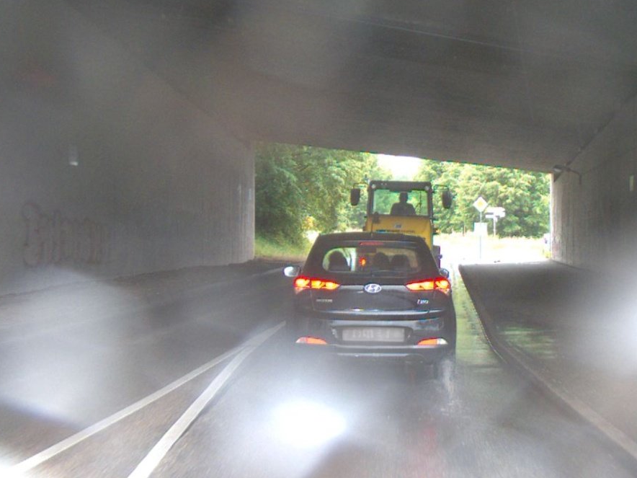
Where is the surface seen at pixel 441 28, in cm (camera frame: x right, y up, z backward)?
(302, 492, -2836)

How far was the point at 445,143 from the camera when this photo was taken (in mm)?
49828

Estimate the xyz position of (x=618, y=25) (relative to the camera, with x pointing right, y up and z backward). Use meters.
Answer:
(6.97, 4.72, -26.63)

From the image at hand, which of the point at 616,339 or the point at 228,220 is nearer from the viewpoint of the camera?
the point at 616,339

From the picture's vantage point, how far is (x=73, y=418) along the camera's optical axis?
9366 millimetres

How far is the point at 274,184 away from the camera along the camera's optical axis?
59.2 meters

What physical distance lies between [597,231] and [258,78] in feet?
47.4

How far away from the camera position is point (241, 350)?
14567mm

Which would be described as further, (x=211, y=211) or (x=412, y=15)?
(x=211, y=211)

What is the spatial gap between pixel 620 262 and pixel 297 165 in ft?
78.7

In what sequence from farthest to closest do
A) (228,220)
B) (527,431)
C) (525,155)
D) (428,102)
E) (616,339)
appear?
(525,155), (228,220), (428,102), (616,339), (527,431)

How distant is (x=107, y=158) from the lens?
29027 millimetres

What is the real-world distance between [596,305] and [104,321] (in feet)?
29.7

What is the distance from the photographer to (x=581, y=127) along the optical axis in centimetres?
4351

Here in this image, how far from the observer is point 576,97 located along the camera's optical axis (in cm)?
3740

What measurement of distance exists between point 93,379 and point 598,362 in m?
5.22

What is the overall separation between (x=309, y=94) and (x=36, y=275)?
1692cm

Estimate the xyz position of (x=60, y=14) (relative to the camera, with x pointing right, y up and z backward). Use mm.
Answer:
(-5568, 4637, -25424)

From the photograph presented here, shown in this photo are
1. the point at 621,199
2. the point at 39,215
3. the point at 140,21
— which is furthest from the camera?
the point at 621,199

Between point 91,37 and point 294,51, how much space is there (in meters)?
6.53

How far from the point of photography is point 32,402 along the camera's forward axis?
1027 cm

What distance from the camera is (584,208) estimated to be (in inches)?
1830

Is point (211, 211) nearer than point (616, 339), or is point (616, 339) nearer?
point (616, 339)
